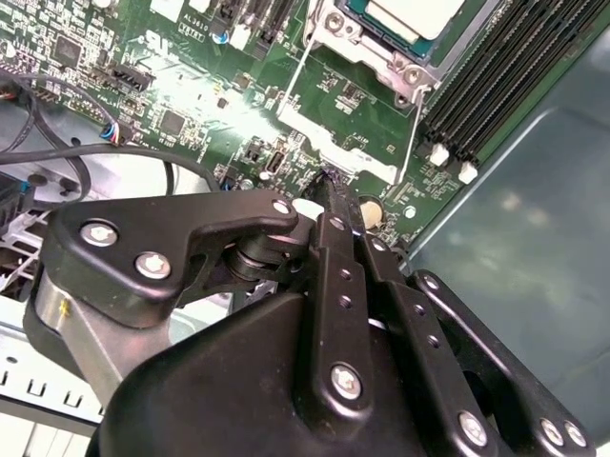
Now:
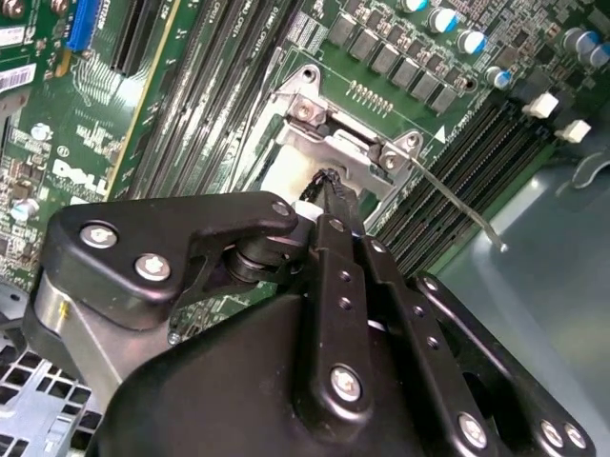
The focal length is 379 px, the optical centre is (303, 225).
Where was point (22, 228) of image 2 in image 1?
[97, 30]
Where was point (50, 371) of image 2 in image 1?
hidden
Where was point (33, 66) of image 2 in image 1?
out of view
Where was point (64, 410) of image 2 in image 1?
hidden
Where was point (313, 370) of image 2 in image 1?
on the gripper
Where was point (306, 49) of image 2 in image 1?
out of view
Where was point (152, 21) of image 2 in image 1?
out of view
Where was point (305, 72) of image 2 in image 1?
out of view
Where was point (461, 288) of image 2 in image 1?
[582, 93]
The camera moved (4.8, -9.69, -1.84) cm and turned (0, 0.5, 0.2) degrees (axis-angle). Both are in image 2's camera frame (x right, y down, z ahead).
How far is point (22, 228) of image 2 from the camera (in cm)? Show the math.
In image 1: (97, 30)
Lens distortion: small
Corrected for the turn = (97, 30) rotated by (0, -0.5, -0.2) degrees = (92, 30)
Shift in y = 30 - 228 = -198 px
Pixels from centre = 30 - 225 = -195 px
Depth = (focal length · move down - pixels from centre · move ahead) / shift = (379 · (-9.69) - (-195) · (-1.84)) / (-198) = (-3672.51 - 358.8) / (-198) = -4031.31 / (-198) = 20.4 cm
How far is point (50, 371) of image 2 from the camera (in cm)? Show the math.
In image 1: hidden, so can't triangulate
Estimated depth ≈ 25.6 cm
